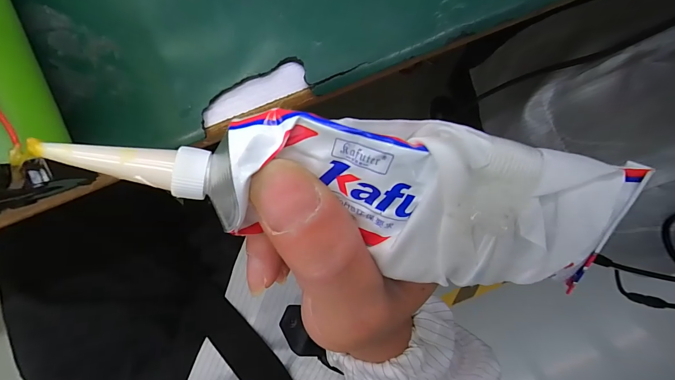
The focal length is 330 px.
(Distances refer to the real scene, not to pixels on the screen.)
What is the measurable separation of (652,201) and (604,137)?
7.6 centimetres

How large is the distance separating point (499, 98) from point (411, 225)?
459mm

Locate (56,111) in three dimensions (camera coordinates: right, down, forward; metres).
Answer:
(-0.094, -0.026, 0.109)

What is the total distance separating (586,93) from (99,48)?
0.42m

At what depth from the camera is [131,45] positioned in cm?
11.7

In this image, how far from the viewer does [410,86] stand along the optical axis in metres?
0.75

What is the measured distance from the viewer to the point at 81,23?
0.12 m

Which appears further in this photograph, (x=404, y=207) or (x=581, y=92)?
(x=581, y=92)

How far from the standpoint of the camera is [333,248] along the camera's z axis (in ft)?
0.29

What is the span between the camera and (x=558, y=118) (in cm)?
37.5

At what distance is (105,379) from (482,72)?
0.58 metres

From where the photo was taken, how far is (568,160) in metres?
0.10

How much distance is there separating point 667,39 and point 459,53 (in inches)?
14.45

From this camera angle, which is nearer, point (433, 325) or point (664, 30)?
point (433, 325)

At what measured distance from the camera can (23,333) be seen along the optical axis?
31.1 centimetres

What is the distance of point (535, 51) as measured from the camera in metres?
0.39

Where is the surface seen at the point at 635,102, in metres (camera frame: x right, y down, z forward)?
(0.283, -0.083, 0.312)

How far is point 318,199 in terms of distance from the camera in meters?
0.09

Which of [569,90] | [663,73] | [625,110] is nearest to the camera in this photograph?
[663,73]

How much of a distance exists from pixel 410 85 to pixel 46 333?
0.73m

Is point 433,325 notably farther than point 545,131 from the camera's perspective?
No

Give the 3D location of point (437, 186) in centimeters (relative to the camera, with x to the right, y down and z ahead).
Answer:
(2.6, -0.1, 8.6)

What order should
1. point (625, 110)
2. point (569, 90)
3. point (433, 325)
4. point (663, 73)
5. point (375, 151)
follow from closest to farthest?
point (375, 151) → point (433, 325) → point (663, 73) → point (625, 110) → point (569, 90)
